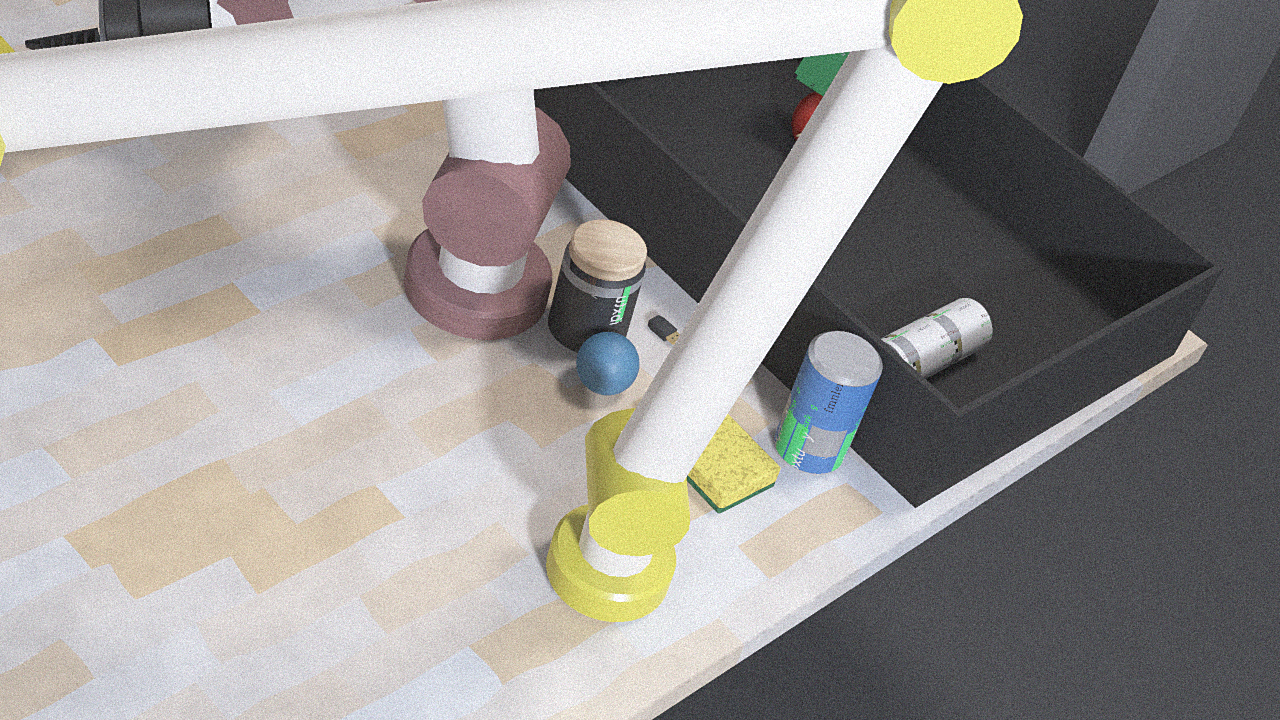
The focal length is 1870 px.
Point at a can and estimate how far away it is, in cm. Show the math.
Pixel: (943, 336)
Opposite edges: (928, 314), (953, 363)
Size in pixels = √((953 − 928)² + (363 − 314)²) = 55 px
Real size ≈ 5.2 cm
Depth = focal length × real size ÷ size in pixels = 1870 × 5.2 ÷ 55 = 176.8 cm
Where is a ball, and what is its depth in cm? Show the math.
Pixel: (607, 363)
Opposite edges: (585, 341), (630, 385)
Size in pixels = √((630 − 585)² + (385 − 341)²) = 63 px
Real size ≈ 5.6 cm
Depth = focal length × real size ÷ size in pixels = 1870 × 5.6 ÷ 63 = 166.2 cm
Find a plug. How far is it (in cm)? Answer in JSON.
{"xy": [663, 329], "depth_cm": 174.1}
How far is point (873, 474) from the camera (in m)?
1.68
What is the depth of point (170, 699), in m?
1.36
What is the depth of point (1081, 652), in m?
2.44
